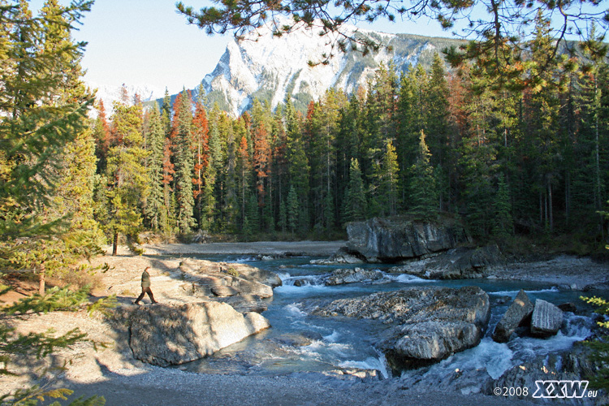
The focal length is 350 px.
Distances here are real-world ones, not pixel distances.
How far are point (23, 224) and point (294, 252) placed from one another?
113ft

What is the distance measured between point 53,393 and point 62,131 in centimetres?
292

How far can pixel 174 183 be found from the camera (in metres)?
52.1

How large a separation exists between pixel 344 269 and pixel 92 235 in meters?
20.6

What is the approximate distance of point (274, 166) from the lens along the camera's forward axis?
186ft

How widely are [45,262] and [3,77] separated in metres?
9.43

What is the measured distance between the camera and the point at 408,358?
9.96 meters

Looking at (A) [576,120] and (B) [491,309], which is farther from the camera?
(A) [576,120]

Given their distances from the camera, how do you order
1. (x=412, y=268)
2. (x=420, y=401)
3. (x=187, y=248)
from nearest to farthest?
(x=420, y=401) → (x=412, y=268) → (x=187, y=248)

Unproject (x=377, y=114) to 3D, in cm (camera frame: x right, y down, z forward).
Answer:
(921, -1127, 4447)

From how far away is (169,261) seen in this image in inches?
875

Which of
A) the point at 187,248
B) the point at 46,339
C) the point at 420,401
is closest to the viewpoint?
the point at 46,339

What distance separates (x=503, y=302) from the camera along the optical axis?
15.6 m

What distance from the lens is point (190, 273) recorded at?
2030 cm

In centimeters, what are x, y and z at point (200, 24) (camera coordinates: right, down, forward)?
(-184, -315, 619)

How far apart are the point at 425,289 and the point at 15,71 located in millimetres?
15931

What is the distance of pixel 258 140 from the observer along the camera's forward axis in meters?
55.5

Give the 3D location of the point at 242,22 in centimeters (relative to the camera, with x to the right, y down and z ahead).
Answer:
(-112, -325, 630)

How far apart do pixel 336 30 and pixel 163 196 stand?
45.6 m

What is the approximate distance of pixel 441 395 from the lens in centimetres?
805

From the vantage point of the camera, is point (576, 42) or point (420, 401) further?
point (420, 401)

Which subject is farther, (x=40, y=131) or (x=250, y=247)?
(x=250, y=247)

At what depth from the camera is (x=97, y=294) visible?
1484 cm
